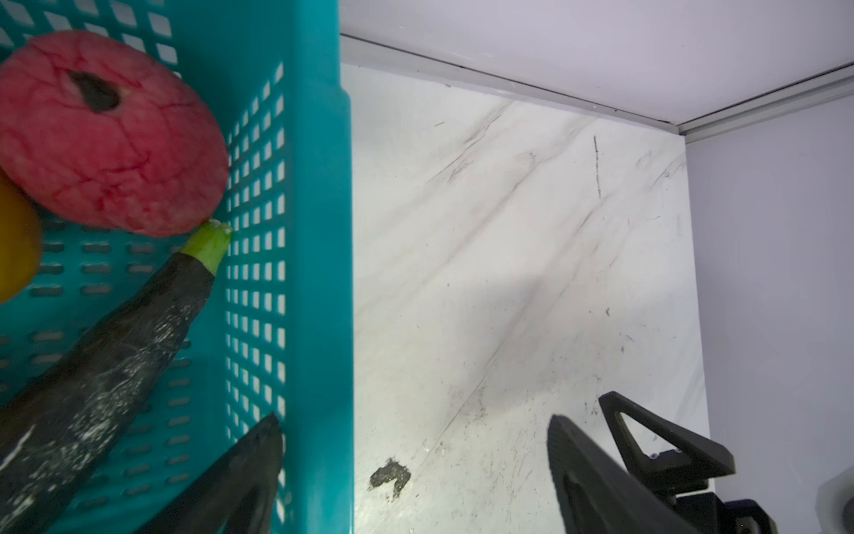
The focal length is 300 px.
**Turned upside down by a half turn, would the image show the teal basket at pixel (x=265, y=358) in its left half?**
no

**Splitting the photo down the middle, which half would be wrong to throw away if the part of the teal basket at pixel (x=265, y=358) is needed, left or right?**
left

